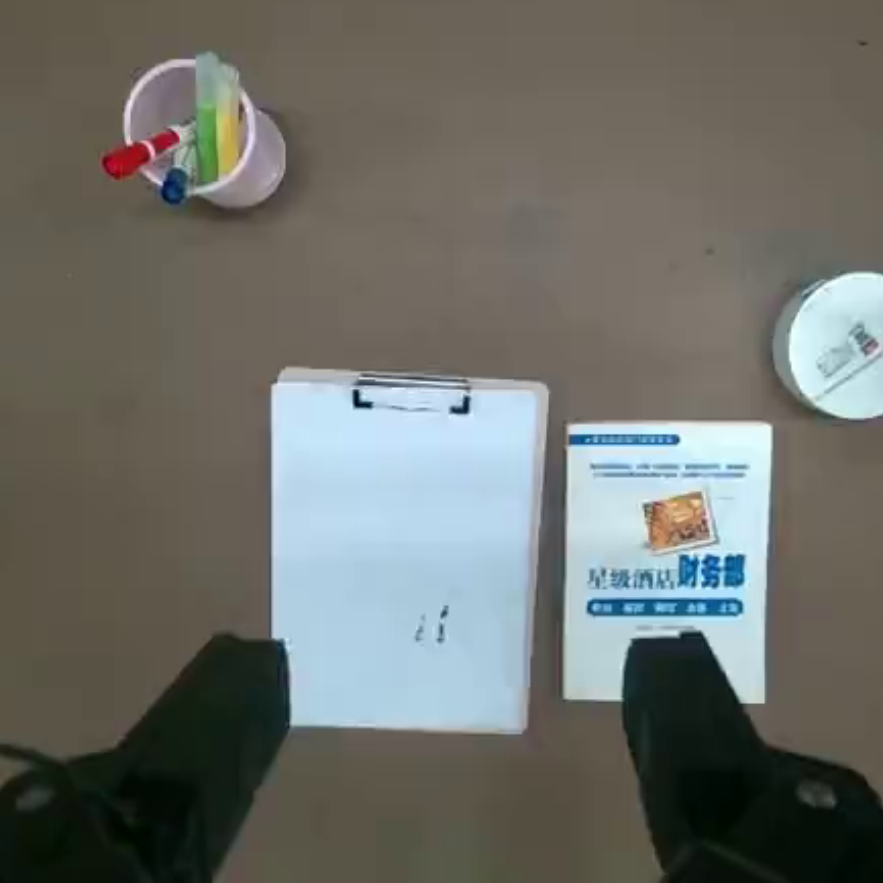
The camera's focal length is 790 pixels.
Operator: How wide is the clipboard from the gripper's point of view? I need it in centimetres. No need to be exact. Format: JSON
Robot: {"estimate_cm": 22}
